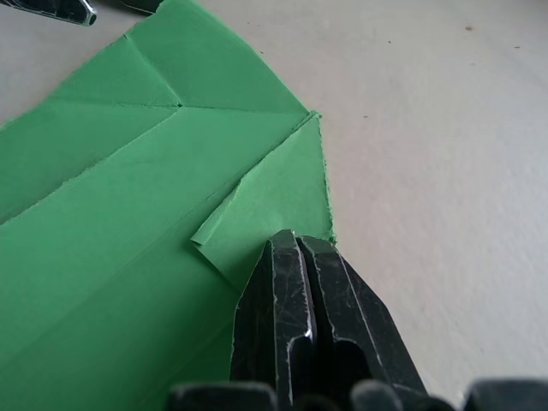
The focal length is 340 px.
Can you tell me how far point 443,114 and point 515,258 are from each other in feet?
0.205

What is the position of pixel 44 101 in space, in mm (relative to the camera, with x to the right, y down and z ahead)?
(-89, -39, 128)

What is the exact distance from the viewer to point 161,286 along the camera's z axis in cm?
9.6

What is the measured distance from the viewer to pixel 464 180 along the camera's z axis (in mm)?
123

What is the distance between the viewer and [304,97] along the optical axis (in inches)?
5.47

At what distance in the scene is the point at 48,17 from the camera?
153 millimetres

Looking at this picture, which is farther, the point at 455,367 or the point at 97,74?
the point at 97,74

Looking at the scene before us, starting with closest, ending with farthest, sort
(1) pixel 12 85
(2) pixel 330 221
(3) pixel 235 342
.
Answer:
(3) pixel 235 342, (2) pixel 330 221, (1) pixel 12 85

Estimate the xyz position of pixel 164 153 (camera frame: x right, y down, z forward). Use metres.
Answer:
(-0.039, -0.017, 0.117)

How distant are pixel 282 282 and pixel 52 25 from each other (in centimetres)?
16.4

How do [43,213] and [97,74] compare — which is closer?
[43,213]

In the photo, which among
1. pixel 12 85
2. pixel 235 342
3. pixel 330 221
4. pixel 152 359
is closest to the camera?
pixel 235 342

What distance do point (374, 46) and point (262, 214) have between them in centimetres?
10.4

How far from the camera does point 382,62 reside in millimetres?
151

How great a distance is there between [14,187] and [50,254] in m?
0.029

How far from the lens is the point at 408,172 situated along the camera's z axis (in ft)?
0.405

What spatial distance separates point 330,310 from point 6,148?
4.83 inches

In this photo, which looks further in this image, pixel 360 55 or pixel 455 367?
pixel 360 55

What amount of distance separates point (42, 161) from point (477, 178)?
15.5 cm

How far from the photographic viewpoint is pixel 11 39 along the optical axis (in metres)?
0.145

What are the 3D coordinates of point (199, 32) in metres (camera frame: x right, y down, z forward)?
(-0.030, -0.068, 0.133)

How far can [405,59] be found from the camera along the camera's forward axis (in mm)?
153

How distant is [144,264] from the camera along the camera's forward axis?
3.87 inches
